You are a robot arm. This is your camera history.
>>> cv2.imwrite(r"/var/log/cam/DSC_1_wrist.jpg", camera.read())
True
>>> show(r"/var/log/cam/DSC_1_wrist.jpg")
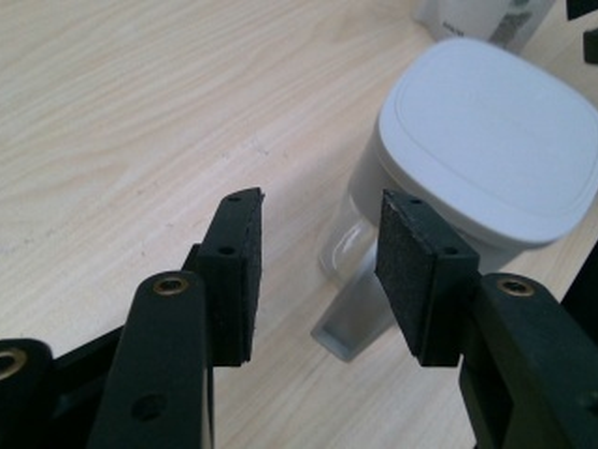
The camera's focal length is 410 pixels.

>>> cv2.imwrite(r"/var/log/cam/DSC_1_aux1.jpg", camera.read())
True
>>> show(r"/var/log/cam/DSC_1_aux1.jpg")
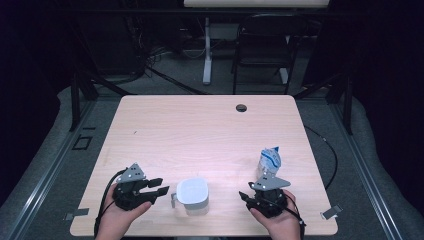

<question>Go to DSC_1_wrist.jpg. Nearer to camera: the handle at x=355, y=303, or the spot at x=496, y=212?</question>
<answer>the spot at x=496, y=212</answer>
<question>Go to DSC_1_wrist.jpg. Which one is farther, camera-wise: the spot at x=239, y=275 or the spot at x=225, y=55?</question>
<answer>the spot at x=225, y=55</answer>
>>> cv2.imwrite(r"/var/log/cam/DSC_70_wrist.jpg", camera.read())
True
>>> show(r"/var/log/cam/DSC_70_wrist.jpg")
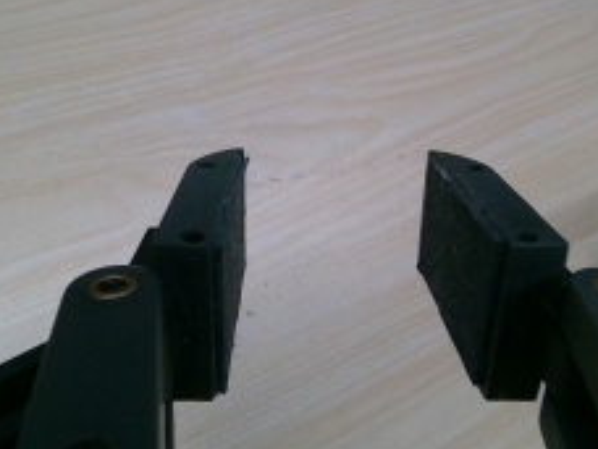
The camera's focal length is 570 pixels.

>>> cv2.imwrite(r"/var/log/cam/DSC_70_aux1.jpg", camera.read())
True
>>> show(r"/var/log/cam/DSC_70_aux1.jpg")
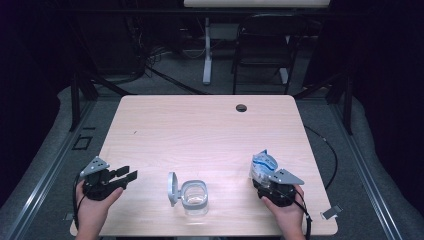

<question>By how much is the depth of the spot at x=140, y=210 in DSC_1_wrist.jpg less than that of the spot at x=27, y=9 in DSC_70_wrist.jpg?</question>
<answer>4 centimeters</answer>
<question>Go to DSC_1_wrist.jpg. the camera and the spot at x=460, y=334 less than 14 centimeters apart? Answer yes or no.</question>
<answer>yes</answer>
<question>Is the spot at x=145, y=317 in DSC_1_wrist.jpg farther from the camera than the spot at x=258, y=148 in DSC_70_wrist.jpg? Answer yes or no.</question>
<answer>no</answer>
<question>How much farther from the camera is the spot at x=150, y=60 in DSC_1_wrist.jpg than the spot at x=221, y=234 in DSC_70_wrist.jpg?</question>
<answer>20 centimeters</answer>
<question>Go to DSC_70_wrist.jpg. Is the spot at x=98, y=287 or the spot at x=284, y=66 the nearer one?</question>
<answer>the spot at x=98, y=287</answer>
